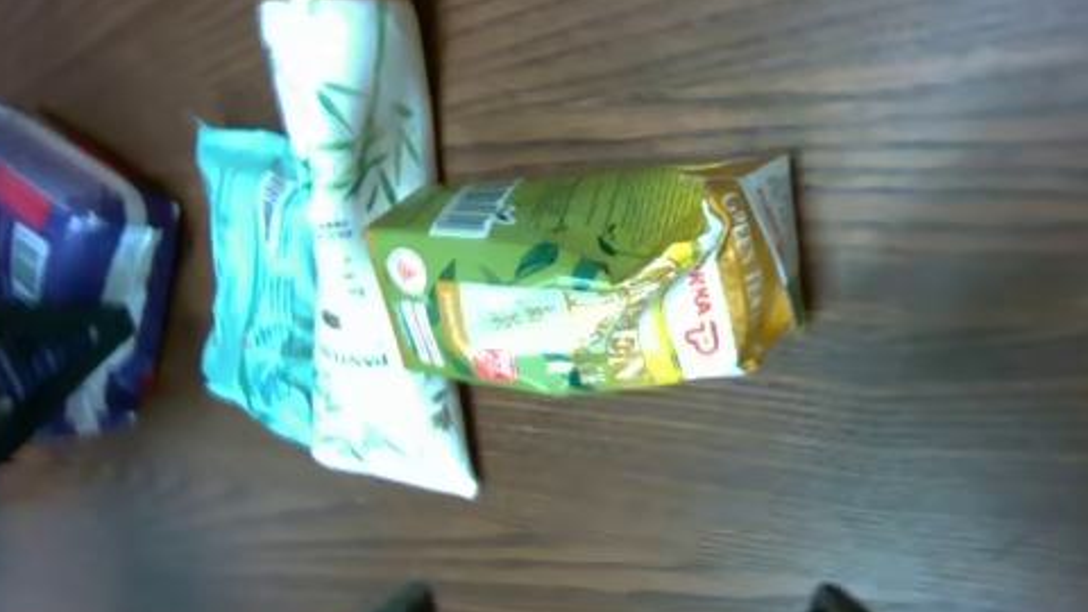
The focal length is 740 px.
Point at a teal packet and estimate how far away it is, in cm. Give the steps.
Pixel: (257, 361)
Edges: (255, 129), (261, 423)
Size in pixels = √((261 - 255)² + (423 - 129)²) = 294 px
Physical size ≈ 12.3 cm
Distance = focal length × physical size / size in pixels = 740 × 12.3 / 294 = 31.0 cm
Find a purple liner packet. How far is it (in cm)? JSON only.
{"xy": [46, 232], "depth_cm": 29.7}
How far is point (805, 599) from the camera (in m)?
0.26
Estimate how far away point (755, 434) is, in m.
0.25
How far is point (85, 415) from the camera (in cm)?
34.8
